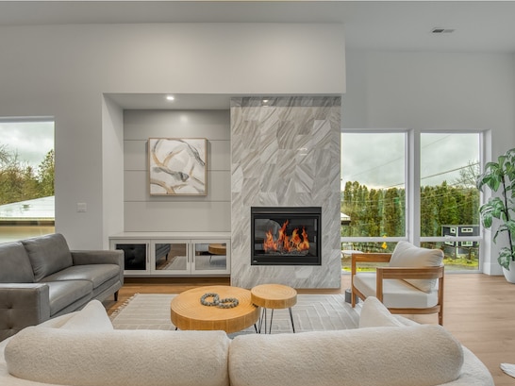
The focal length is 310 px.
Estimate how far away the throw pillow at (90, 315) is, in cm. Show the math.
Opposite edges: (60, 326), (113, 327)
Physical span ≈ 21.8 cm
Apparent span = √((113 − 60)² + (327 − 326)²) = 53 px
Depth = focal length × physical span ÷ apparent span = 310 × 21.8 ÷ 53 = 127.5 cm
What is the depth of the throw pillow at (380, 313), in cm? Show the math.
Opposite edges: (358, 325), (404, 325)
Physical span ≈ 18.2 cm
Apparent span = 404 − 358 = 46 px
Depth = focal length × physical span ÷ apparent span = 310 × 18.2 ÷ 46 = 122.7 cm
